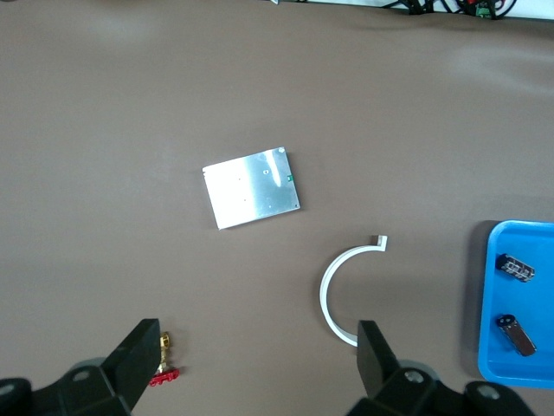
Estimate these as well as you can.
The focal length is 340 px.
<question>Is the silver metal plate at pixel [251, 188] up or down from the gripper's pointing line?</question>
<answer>up</answer>
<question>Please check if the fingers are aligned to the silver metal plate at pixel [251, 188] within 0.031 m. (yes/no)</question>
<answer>No.</answer>
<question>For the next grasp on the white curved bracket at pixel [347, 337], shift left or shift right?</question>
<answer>right</answer>
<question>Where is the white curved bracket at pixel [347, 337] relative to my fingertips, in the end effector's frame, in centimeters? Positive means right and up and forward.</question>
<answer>[11.8, -17.0, 35.6]</answer>
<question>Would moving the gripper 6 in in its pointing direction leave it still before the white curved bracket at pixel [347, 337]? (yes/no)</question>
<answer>Yes.</answer>
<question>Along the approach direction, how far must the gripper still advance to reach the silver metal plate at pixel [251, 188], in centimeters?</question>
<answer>36.1</answer>
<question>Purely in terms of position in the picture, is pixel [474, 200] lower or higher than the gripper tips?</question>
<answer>Higher.</answer>
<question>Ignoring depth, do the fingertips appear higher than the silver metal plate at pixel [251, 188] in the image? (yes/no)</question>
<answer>No.</answer>
